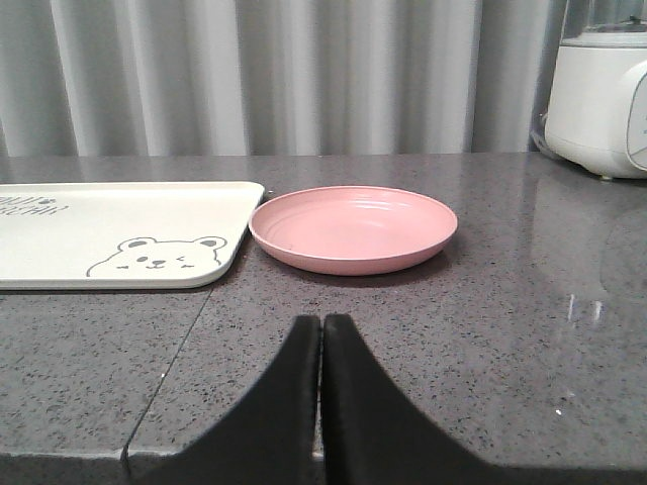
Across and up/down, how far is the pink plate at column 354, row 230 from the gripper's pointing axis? Right by 1.4 inches / down by 4.4 inches.
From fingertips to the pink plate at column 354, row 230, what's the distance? Roughly 15.1 inches.
